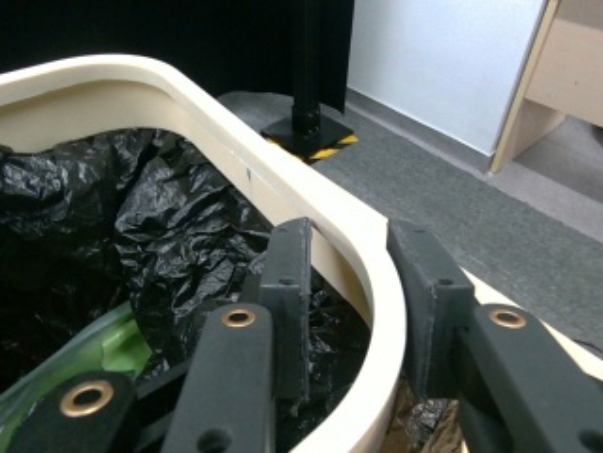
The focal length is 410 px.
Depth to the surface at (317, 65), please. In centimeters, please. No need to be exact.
158
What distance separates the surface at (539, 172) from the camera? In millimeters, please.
1564
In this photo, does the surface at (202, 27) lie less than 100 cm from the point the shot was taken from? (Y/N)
N
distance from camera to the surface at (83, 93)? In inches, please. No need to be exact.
7
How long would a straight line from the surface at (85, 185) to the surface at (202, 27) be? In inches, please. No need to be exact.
59
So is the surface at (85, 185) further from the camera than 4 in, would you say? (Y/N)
Y
